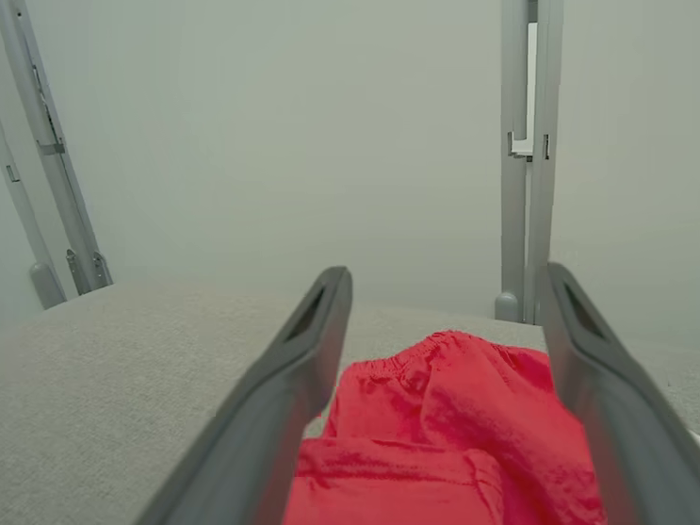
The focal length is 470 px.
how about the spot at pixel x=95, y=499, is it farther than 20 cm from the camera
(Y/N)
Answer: Y
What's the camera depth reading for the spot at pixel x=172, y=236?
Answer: 109.0 cm
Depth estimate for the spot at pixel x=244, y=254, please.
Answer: 101.0 cm
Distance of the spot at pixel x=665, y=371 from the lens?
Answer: 33.7 cm
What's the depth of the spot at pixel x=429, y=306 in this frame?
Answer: 83.9 cm
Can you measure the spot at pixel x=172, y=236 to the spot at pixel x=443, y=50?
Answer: 72.3 cm
